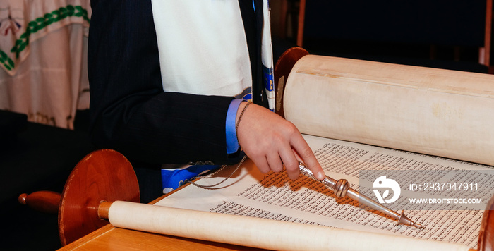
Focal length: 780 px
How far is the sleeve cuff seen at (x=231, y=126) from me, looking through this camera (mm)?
1033 millimetres.

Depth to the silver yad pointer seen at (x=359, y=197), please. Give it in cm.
99.2 centimetres.

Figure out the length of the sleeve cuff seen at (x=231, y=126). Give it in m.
0.073 metres.

